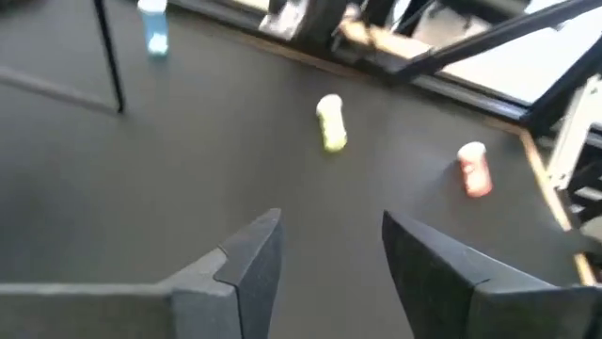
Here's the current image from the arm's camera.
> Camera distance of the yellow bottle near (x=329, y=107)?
It's 0.35 m away.
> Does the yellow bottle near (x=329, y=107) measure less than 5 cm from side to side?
Yep
